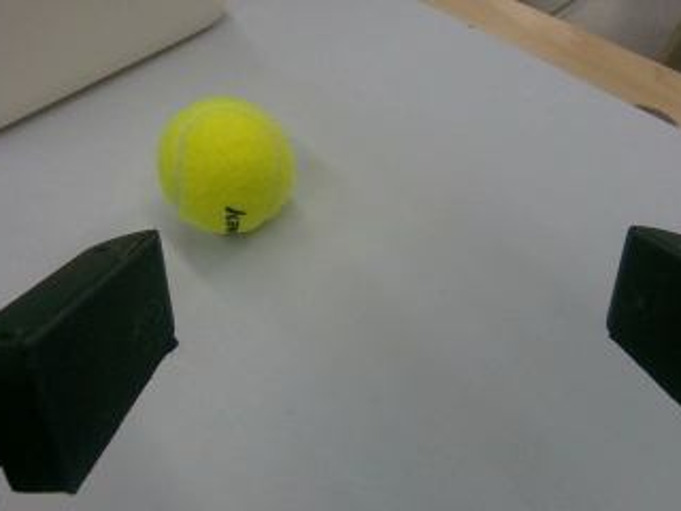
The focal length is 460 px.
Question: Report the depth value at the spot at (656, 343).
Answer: It's 0.080 m away.

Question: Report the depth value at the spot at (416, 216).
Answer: It's 0.261 m away.

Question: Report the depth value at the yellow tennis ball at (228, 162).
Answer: It's 0.206 m away.

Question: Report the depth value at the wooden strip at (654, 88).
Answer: It's 0.354 m away.

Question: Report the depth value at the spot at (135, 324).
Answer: It's 0.081 m away.

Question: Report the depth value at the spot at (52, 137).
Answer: It's 0.301 m away.

